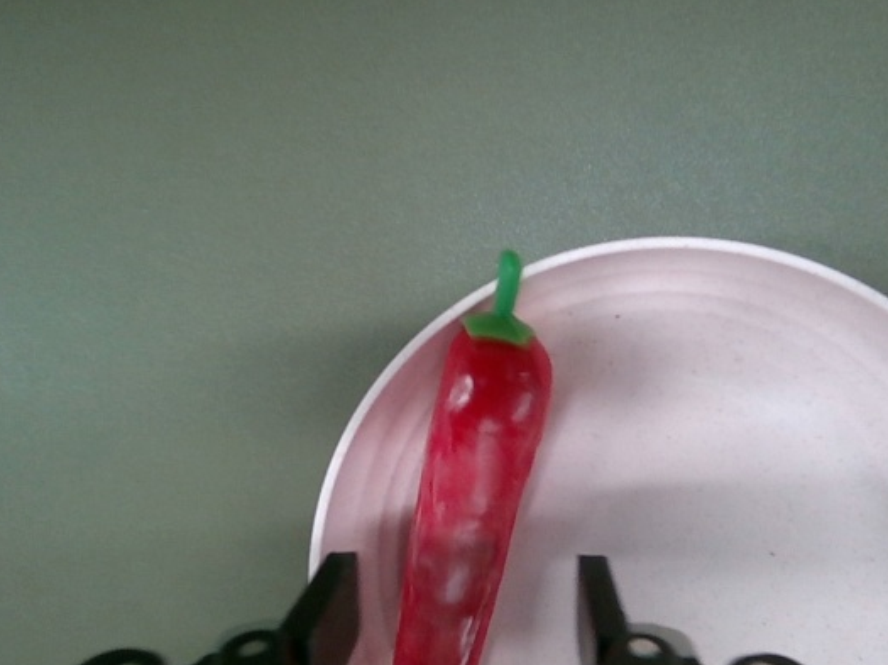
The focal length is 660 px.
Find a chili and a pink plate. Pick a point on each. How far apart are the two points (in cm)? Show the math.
Chili: at (471, 503), depth: about 17.7 cm
Pink plate: at (773, 435), depth: about 18.5 cm
Offset in the image plane: about 8.7 cm
Depth offset = 18.5 - 17.7 = 0.8 cm
Straight-line distance = sqrt(offset in the image plane^2 + depth offset^2) = sqrt(8.7^2 + 0.8^2) = 8.7 cm
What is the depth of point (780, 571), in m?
0.187
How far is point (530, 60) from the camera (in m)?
0.193
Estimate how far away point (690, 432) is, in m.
0.189
